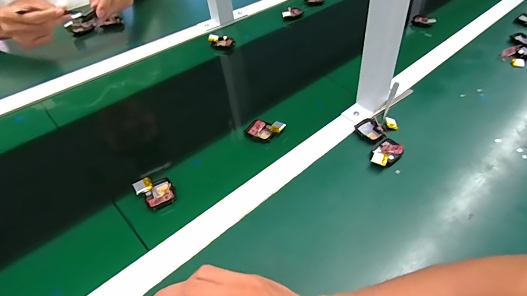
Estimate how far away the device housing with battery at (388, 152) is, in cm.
50.3
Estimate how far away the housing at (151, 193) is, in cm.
44.7
